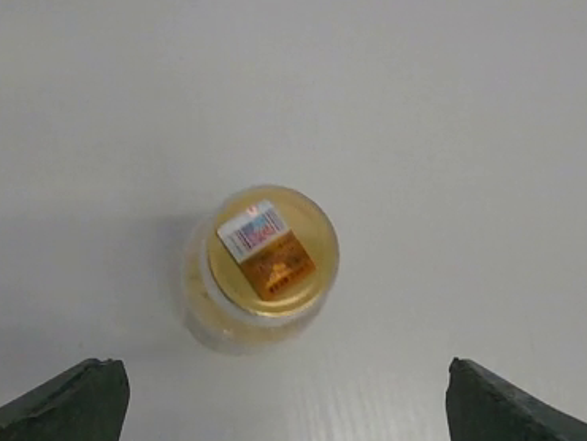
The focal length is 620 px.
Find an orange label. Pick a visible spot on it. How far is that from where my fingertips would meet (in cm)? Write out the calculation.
Where the fingertips would meet: at (281, 372), depth: about 14.9 cm
Orange label: at (275, 267), depth: about 17.0 cm
Forward = object depth - fingertip depth = 17.0 - 14.9 = 2.1 cm
Right of the fingertips: about -0.2 cm
Down from the fingertips: about -2.6 cm
Straight-line distance = sqrt(forward^2 + right^2 + down^2) = sqrt(2.1^2 + (-0.2)^2 + (-2.6)^2) = 3.3 cm
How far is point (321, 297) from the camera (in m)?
0.18
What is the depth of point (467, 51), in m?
0.30
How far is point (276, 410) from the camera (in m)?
0.26
